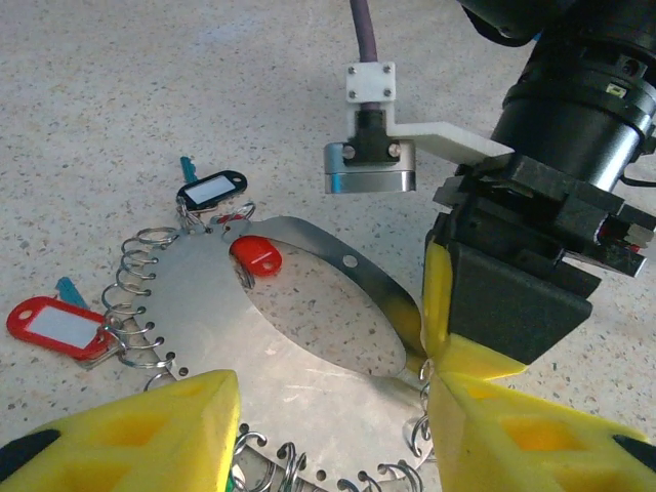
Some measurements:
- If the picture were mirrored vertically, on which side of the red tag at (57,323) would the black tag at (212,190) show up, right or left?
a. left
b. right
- b. right
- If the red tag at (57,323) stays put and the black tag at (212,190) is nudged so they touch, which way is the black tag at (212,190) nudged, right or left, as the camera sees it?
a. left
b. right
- a. left
